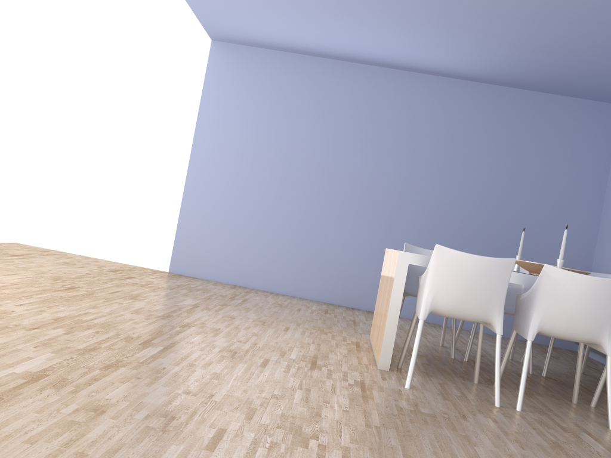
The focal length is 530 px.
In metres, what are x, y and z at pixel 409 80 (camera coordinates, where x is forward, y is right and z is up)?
(5.88, 1.15, 1.65)

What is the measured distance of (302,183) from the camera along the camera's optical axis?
5939 mm

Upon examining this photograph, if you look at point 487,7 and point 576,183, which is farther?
point 576,183

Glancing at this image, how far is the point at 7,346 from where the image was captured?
2.31m

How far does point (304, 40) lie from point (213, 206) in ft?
6.73

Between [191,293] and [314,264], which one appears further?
[314,264]

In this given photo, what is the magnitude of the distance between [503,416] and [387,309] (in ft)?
2.90

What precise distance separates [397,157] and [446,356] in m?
2.59

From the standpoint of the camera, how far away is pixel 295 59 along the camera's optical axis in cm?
597

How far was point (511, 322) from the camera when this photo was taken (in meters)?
5.74

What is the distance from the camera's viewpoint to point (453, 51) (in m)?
5.09

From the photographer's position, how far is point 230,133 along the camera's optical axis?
601 centimetres

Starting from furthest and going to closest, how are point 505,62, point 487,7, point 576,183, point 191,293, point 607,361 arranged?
point 576,183
point 505,62
point 191,293
point 487,7
point 607,361

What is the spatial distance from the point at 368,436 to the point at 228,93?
15.6ft

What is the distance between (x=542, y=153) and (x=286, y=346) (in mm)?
3963

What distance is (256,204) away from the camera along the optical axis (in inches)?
235

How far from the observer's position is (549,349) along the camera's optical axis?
12.9ft

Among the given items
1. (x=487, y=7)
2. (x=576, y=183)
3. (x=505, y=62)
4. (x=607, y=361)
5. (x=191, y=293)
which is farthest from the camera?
(x=576, y=183)

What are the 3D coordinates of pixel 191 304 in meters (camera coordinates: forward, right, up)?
(4.20, -0.90, -0.60)

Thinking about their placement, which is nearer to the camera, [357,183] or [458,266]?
[458,266]

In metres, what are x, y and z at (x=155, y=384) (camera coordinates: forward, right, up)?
(2.17, -0.61, -0.64)

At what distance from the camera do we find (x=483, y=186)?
579cm

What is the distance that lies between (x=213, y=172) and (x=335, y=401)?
4078 millimetres
